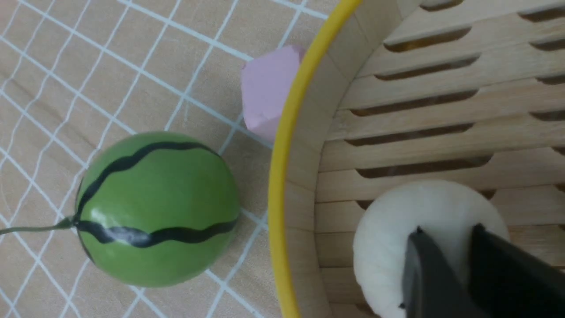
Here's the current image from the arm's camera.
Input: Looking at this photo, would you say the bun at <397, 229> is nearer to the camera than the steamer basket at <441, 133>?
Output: yes
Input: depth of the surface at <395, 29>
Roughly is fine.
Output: 19 cm
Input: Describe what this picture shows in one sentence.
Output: A dark gripper is over a white bun-like object in a round slatted basket with a yellow rim, beside a green striped toy watermelon and a pinkish-purple block on a grid-patterned surface.
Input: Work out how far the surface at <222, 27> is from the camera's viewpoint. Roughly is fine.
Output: 26 cm
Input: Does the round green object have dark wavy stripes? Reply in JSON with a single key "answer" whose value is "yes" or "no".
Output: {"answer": "yes"}
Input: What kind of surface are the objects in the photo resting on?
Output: A beige surface with a grid of pale lines
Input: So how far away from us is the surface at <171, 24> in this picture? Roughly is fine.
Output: 28 cm
